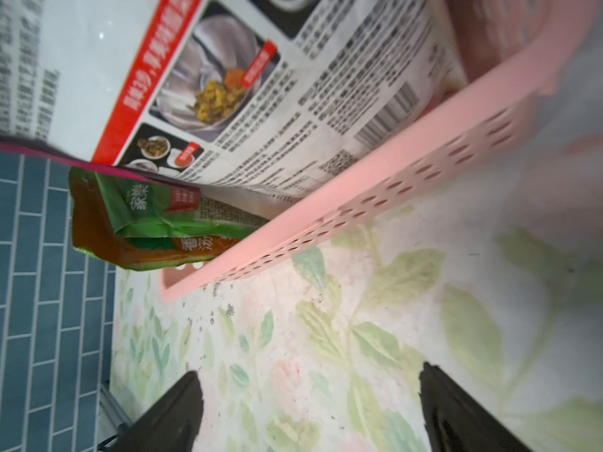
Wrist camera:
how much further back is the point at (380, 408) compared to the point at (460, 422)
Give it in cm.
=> approximately 10.0 cm
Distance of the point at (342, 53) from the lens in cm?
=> approximately 8.7 cm
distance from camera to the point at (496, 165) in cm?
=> approximately 13.3 cm
